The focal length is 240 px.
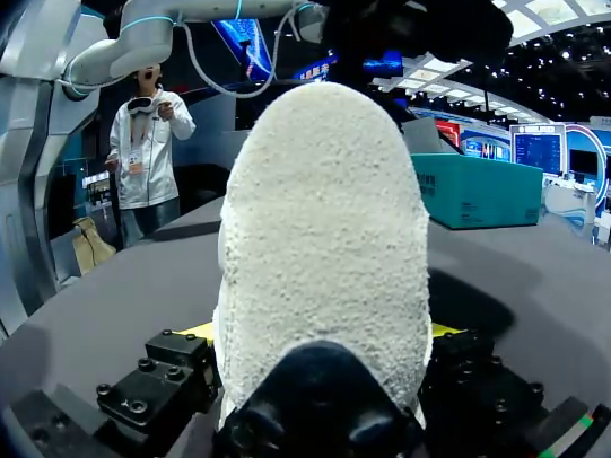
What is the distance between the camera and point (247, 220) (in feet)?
0.227

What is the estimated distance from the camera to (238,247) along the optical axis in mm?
68

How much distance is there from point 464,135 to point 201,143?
638.2cm

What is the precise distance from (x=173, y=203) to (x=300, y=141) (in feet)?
4.707

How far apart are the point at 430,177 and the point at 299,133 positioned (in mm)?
473

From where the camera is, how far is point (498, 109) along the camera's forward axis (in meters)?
4.897

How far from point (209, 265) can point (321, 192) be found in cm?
26.2

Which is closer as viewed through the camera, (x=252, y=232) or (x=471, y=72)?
(x=252, y=232)

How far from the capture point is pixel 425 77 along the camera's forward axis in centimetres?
512.4

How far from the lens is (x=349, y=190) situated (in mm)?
66

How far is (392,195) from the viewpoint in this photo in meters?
0.067

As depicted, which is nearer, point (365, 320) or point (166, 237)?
point (365, 320)

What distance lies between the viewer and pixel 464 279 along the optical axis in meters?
0.214

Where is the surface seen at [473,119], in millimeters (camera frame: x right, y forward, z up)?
(4882, 5215, 3307)

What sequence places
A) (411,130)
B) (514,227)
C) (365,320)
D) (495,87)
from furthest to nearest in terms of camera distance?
(495,87)
(411,130)
(514,227)
(365,320)

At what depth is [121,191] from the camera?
1075 millimetres

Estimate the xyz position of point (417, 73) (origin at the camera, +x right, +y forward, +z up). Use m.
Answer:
(3.023, 5.106, 4.369)

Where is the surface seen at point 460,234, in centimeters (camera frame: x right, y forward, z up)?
(27.0, 35.7, -0.8)

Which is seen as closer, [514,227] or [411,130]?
[514,227]

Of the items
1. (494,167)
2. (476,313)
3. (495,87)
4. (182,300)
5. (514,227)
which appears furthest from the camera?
(495,87)

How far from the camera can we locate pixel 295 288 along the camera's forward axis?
0.061 m

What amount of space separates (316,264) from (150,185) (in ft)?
4.654

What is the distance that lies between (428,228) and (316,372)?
1.355 feet
